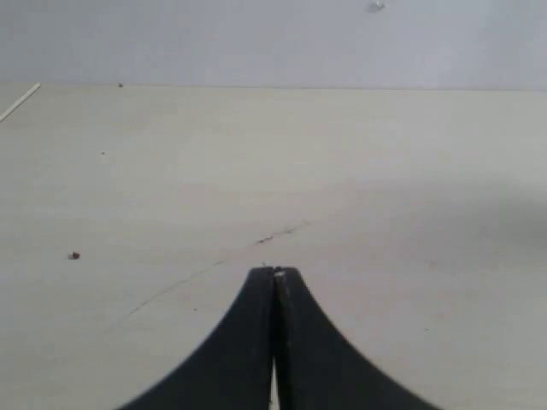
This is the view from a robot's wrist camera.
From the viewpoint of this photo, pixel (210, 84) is 0.679 m away.
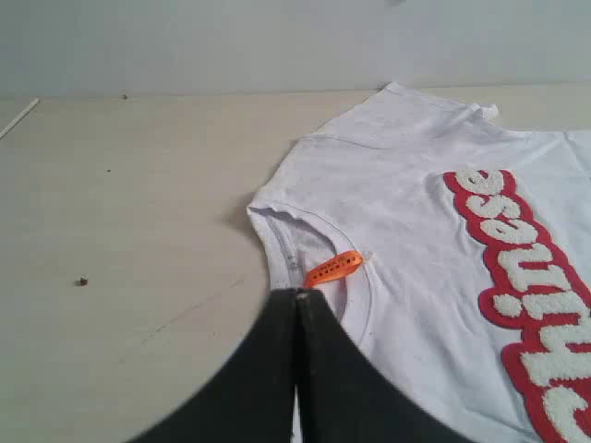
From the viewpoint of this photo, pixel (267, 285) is 0.358 m away.
